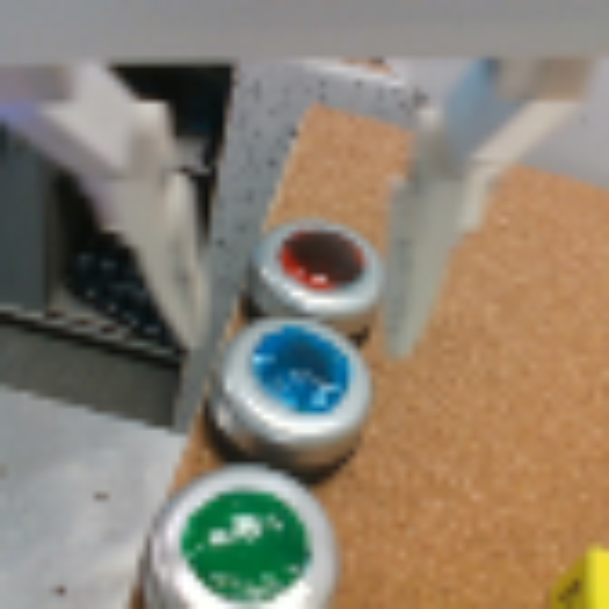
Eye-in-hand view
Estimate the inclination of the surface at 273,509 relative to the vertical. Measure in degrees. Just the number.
83

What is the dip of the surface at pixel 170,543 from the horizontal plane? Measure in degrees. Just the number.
22

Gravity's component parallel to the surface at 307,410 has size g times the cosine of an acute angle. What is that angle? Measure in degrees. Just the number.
77

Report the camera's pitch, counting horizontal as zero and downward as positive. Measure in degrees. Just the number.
44

